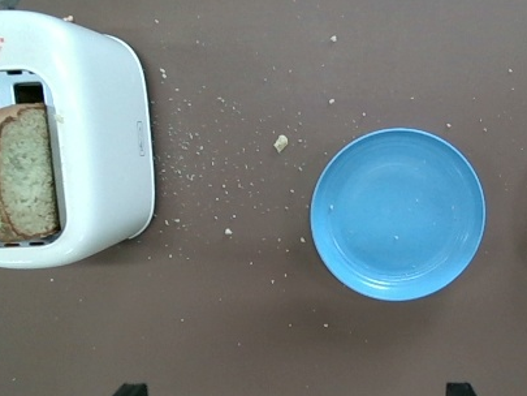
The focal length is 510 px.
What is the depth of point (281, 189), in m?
0.588
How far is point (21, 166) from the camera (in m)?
0.396
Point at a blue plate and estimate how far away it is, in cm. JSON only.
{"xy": [397, 216], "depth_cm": 58.5}
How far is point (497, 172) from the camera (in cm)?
58.2
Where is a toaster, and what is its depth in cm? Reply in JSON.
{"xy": [1, 57], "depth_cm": 41.3}
